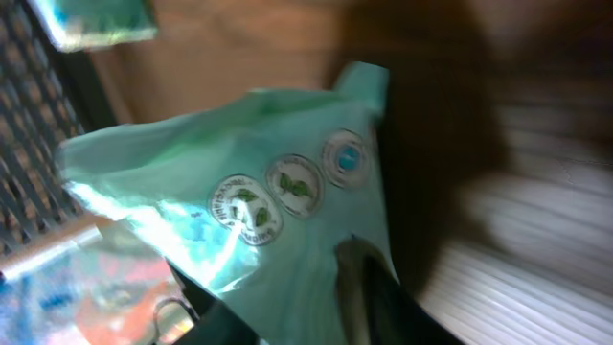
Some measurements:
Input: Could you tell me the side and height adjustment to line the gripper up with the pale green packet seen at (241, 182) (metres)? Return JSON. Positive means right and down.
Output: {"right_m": -0.012, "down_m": -0.043}
